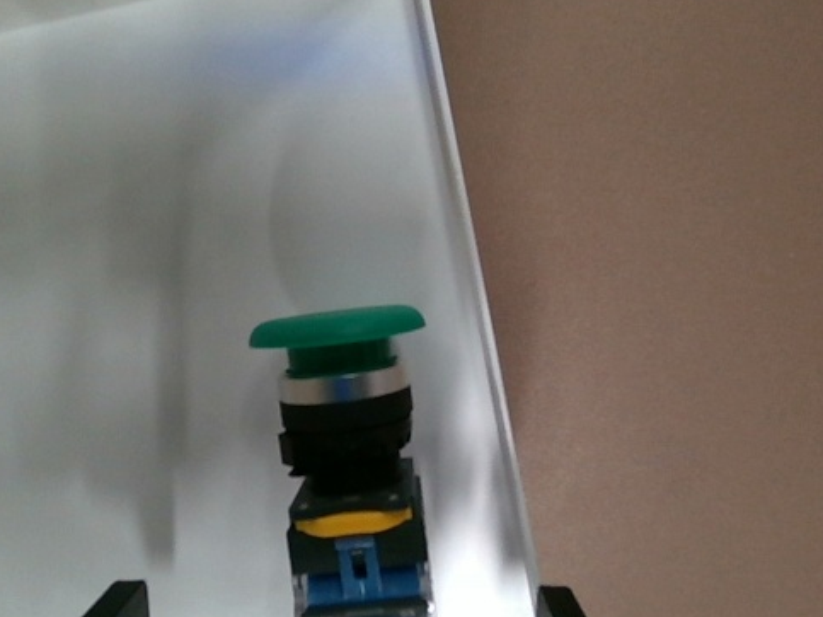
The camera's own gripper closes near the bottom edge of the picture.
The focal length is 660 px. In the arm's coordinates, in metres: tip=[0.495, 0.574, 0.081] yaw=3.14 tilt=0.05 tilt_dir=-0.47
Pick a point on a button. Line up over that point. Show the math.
Button: pixel (348, 498)
Where the gripper would land: (349, 602)
Error right in the image ≈ 0.003 m
Error up in the image ≈ 0.032 m
Image right, in the arm's axes = (cos(yaw), sin(yaw)) = (cos(3.14), sin(3.14)) = (-1.000, 0.002)
Image up, in the arm's axes = (-sin(yaw), cos(yaw)) = (-0.002, -1.000)
Move = error right × image right + error up × image up = 0.003 × (-1.000, 0.002) + 0.032 × (-0.002, -1.000) = (-0.003, -0.032) m
New position = tip + move = (0.495, 0.574) + (-0.003, -0.032) = (0.492, 0.542) m
Distance to move = √((-0.003)² + (-0.032)²) = 0.032 m
Lined up to begin with (within 0.02 m)? 0.032 ≥ 0.02, so no
